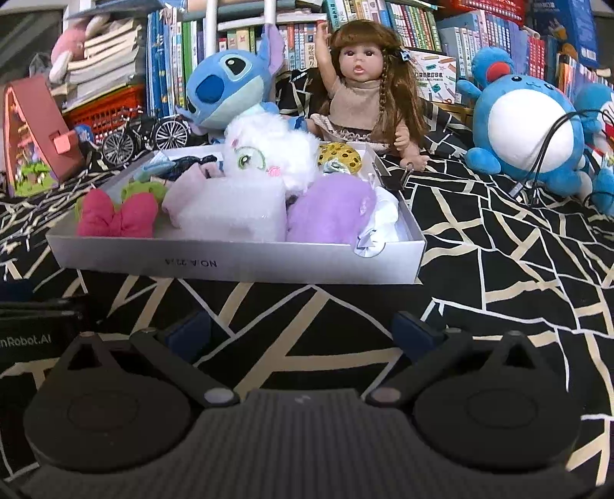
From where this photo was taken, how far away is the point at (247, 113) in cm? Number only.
38.1
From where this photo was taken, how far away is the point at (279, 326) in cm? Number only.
15.1
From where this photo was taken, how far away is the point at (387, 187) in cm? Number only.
22.4
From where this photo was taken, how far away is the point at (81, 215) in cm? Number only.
16.9
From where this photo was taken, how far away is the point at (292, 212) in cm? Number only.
19.2
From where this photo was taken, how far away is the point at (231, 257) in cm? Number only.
16.7
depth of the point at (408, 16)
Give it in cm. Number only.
39.9
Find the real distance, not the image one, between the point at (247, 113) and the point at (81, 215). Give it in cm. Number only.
28.5
